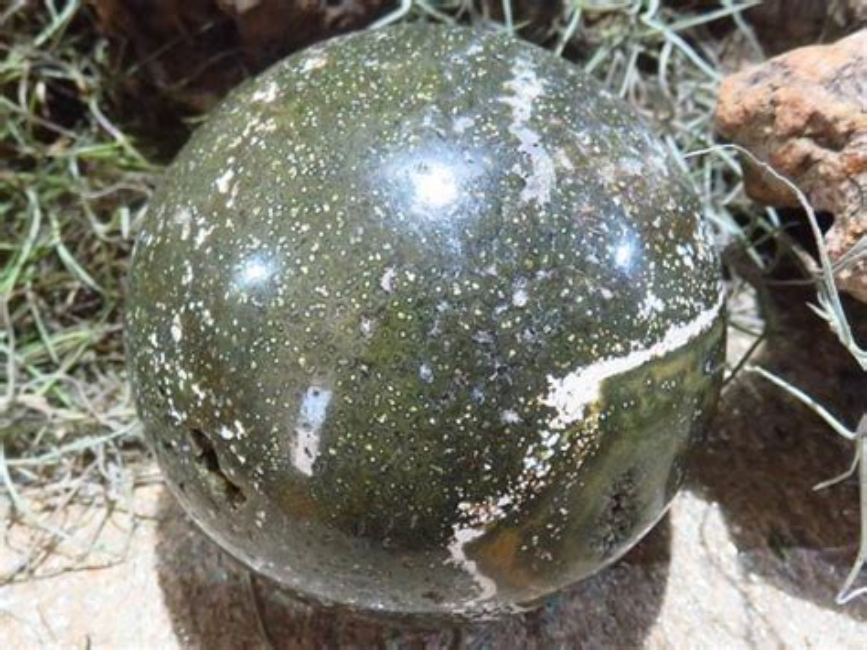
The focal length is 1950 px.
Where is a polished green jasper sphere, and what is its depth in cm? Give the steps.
Position in the image: (423, 323)
Endpoints: (138, 240), (708, 411)
Span in pixels = sqrt((708 - 138)^2 + (411 - 240)^2) = 595 px
True span: about 7.4 cm
Depth = focal length * true span / span in pixels = 1950 * 7.4 / 595 = 24.3 cm
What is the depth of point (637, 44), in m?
0.324
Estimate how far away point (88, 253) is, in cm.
32.1
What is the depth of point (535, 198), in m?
0.241
